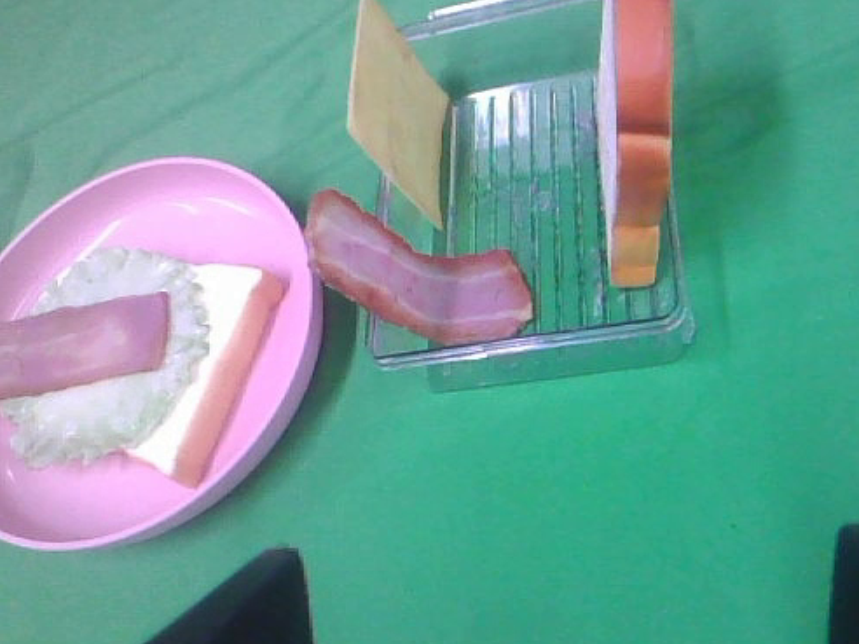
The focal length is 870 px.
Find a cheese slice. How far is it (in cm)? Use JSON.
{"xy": [243, 297], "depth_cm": 42.1}
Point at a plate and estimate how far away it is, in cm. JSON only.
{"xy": [184, 206], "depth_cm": 47.2}
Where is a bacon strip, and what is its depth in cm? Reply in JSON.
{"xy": [463, 299], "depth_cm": 40.8}
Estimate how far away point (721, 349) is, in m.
0.369
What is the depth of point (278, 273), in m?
0.443
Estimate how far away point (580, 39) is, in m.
0.462
